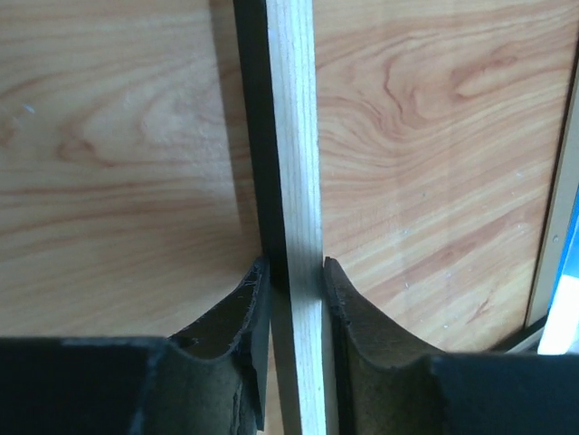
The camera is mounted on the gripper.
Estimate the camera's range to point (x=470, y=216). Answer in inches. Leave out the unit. 8.6
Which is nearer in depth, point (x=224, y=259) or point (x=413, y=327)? point (x=224, y=259)
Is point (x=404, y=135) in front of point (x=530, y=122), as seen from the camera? Yes
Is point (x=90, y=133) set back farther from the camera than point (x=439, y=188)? No
